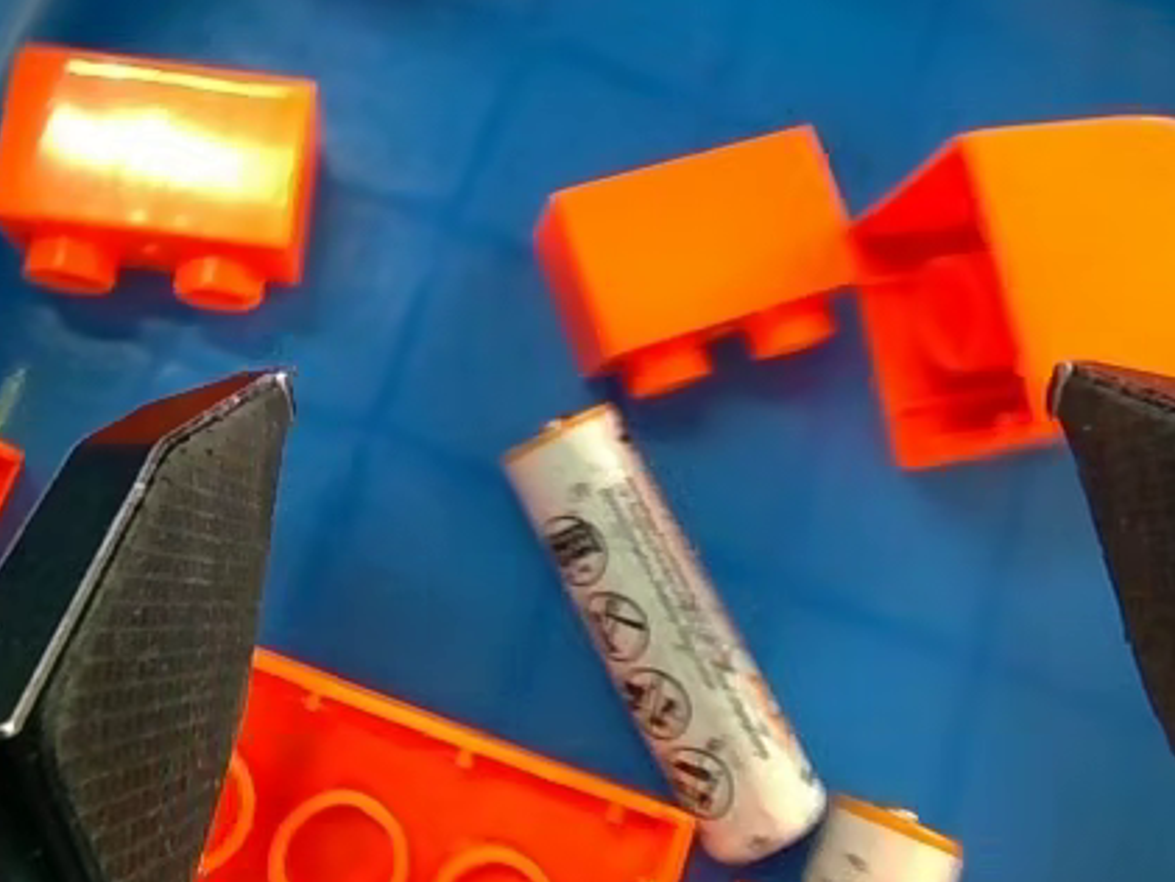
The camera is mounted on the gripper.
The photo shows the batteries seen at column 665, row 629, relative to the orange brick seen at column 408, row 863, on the right.
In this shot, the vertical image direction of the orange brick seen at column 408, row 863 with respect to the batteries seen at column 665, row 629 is down.
